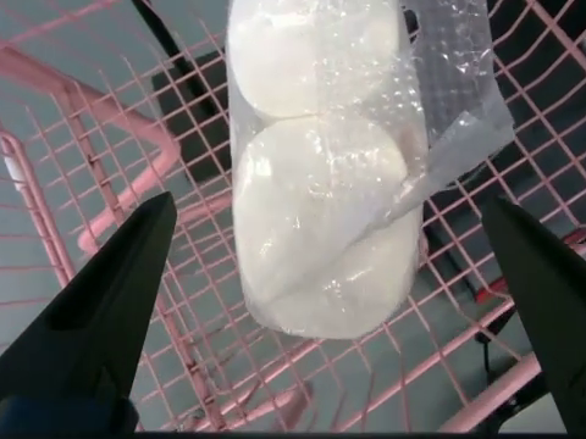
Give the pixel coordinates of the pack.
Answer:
[327, 194]

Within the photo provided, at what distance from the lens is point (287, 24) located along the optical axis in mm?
134

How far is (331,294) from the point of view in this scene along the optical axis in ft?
0.42

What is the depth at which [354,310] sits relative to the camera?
0.13 m

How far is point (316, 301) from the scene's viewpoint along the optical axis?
0.13 meters

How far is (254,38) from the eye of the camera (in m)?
0.14

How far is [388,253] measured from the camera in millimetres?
122

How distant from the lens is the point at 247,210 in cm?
13.6

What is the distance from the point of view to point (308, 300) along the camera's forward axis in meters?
0.13
